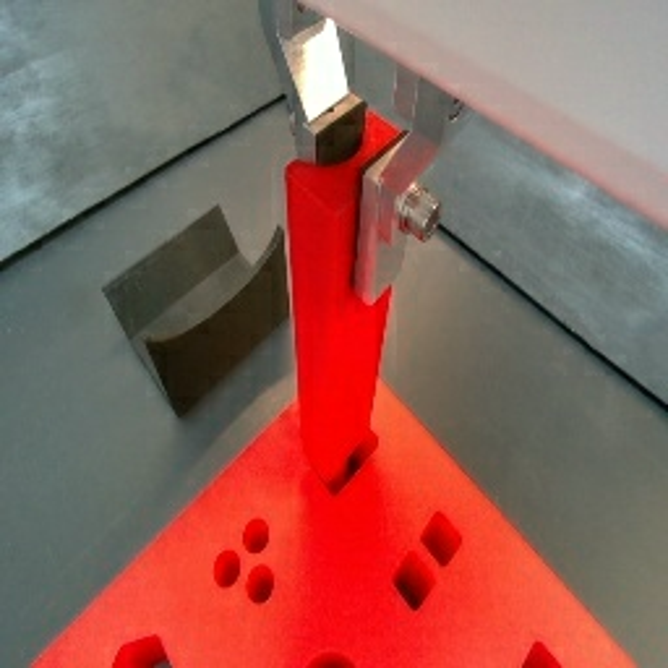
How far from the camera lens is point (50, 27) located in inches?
15.65

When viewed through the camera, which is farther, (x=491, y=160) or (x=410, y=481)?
(x=491, y=160)

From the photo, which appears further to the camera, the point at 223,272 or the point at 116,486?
the point at 223,272

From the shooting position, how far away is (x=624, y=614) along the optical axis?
257mm

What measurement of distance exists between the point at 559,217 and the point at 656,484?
179 millimetres

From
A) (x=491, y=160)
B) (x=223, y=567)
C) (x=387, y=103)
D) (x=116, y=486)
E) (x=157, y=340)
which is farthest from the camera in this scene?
(x=387, y=103)

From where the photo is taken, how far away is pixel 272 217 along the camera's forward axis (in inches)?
17.15

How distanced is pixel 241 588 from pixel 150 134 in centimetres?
39.7

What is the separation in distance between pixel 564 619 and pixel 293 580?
5.64 inches

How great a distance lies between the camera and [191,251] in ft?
1.23

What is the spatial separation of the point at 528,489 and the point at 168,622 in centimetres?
24.6

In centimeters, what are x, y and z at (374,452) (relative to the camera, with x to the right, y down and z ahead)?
(3.0, 5.4, 25.6)

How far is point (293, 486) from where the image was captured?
246 millimetres

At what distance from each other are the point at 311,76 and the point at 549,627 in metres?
0.23

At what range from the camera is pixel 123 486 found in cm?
29.7

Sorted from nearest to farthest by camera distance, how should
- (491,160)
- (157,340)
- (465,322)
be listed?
(157,340) < (465,322) < (491,160)

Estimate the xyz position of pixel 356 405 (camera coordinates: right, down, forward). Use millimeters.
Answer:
(16, 27, 212)

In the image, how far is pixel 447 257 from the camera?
408mm

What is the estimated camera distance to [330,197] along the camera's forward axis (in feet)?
0.42

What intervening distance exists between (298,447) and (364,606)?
79mm

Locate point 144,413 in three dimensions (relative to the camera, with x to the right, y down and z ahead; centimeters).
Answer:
(-14.5, 4.6, 32.6)

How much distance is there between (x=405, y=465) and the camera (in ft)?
0.83

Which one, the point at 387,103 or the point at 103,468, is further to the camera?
the point at 387,103
